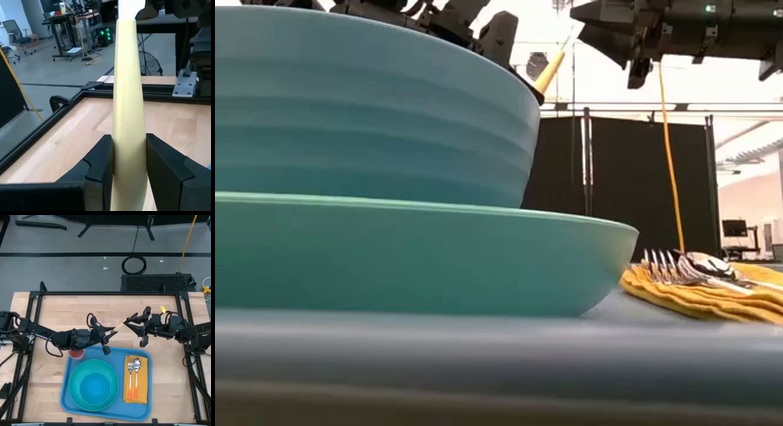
Homework: in the wrist camera image, how far above or below the gripper axis is the cream handle located at [126, 88]? (in metres) Number only. Count up as positive.

+0.028

How far forward until the jaws are level with the cream handle located at [126, 88]? (in metres) Number only.

0.012

